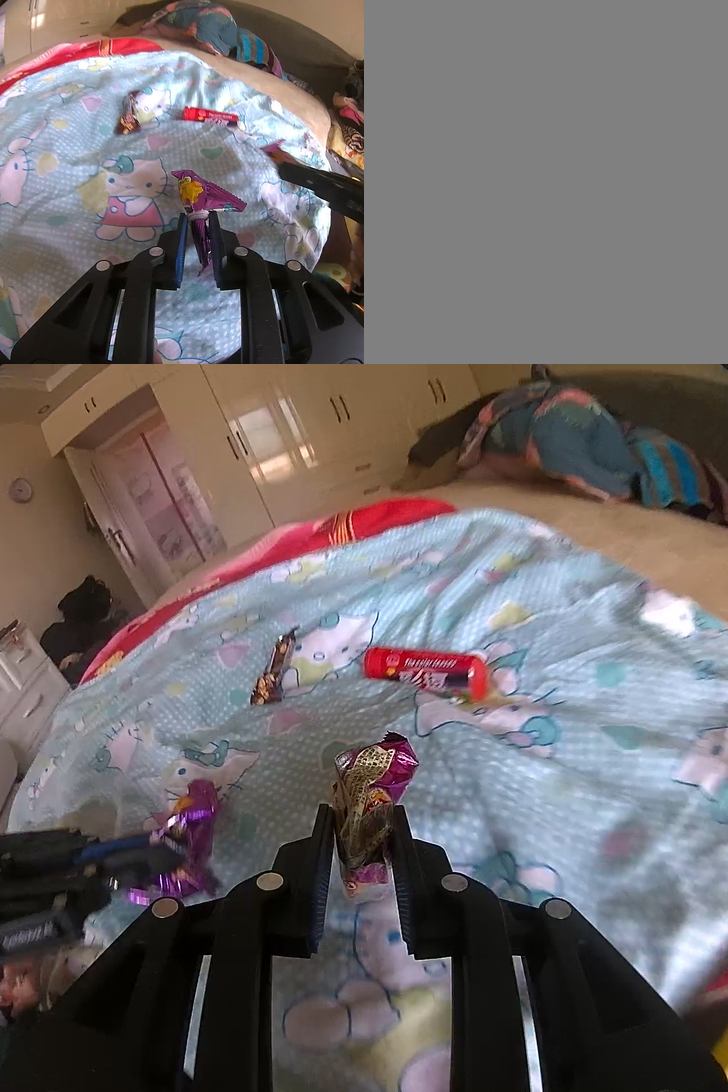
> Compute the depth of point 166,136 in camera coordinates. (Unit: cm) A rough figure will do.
23cm
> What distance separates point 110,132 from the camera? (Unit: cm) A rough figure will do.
21cm
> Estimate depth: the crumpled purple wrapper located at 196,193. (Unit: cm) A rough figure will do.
13cm
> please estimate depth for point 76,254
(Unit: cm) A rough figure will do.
11cm
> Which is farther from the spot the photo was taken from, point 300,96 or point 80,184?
Point 300,96
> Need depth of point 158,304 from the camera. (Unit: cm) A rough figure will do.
9cm
